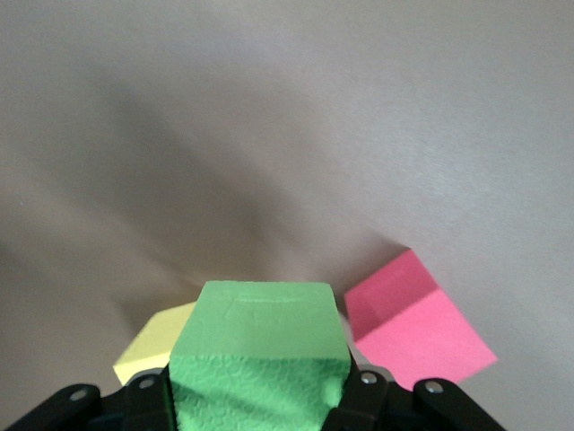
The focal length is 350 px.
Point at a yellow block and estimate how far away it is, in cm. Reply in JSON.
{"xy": [148, 352], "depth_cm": 21.7}
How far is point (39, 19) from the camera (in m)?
0.219
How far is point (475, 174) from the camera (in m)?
0.229
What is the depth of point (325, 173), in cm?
23.5
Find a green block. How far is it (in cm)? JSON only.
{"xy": [260, 361], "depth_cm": 11.8}
